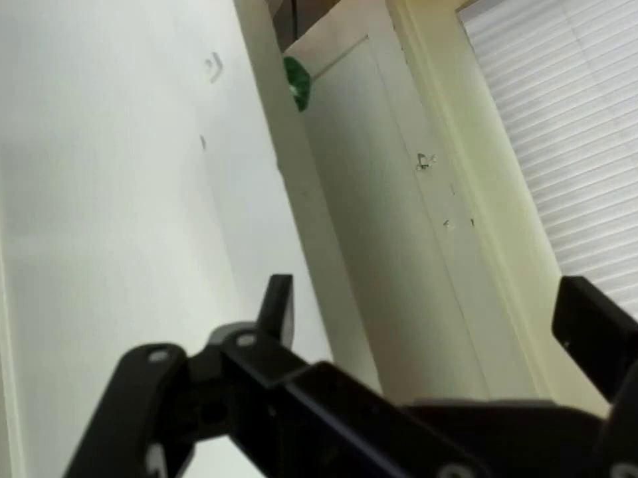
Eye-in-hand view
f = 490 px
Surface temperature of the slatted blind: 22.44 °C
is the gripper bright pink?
No, the gripper is black.
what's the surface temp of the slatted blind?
The slatted blind's surface temperature is 22.44 °C.
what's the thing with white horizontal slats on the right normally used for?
Blocking light and giving privacy
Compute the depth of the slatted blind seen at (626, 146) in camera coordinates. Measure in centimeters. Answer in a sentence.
I'd say 73.2 cm.
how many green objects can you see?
There is one green object.
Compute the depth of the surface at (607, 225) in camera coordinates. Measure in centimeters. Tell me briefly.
Around 74.1 cm.
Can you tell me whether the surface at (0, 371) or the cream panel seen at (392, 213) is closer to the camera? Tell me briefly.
Closer: the surface at (0, 371)
